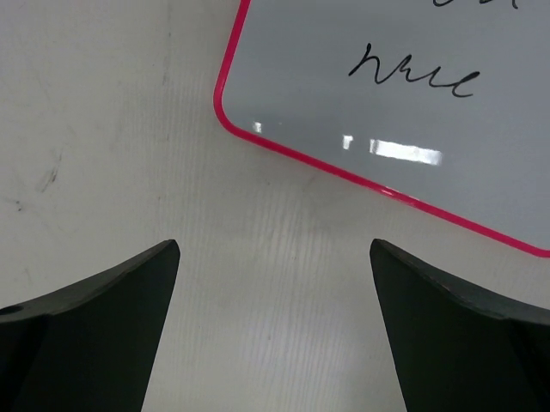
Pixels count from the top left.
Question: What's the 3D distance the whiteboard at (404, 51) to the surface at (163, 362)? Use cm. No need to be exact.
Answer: The distance is about 33 centimeters.

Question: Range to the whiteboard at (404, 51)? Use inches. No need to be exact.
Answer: Estimated at 9 inches.

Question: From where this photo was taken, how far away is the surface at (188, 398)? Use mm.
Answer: About 324 millimeters from the camera.

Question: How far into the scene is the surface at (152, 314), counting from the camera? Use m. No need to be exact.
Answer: Around 0.12 meters.

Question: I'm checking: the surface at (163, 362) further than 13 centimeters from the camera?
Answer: yes

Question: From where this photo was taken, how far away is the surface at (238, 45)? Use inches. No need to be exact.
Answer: 9 inches or so.

